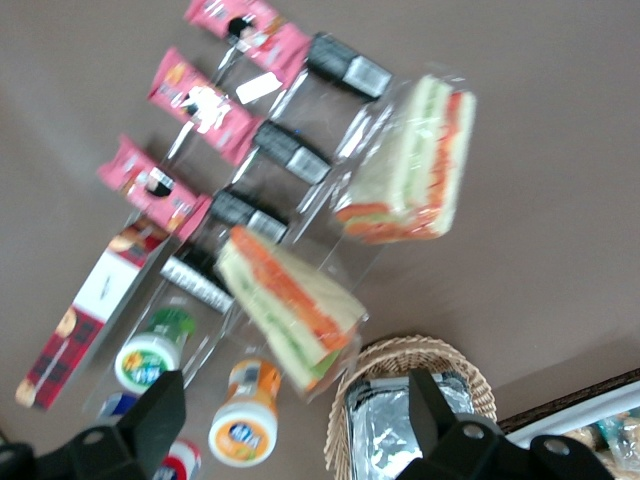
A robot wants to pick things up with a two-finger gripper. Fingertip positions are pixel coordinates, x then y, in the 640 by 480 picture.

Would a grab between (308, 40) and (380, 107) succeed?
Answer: No

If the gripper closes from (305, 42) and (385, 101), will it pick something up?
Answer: No

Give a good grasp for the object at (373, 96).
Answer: [[331, 100], [359, 46]]

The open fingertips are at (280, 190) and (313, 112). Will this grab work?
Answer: Yes

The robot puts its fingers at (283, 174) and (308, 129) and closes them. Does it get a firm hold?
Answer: Yes

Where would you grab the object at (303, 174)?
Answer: [[279, 174], [308, 126]]

